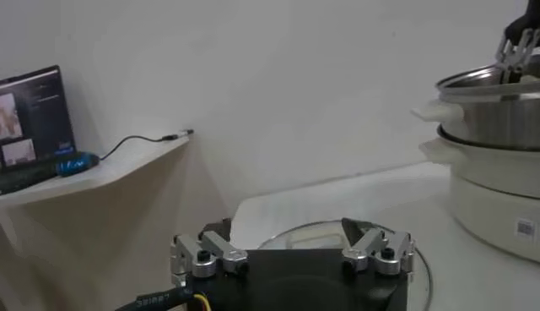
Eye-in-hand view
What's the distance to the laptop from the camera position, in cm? 73.5 centimeters
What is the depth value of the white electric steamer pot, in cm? 32.1 centimeters
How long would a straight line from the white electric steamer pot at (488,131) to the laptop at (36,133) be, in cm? 97.9 centimeters
